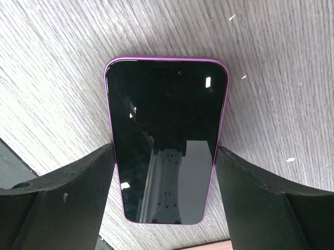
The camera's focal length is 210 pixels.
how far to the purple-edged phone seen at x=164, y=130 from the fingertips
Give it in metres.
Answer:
0.022
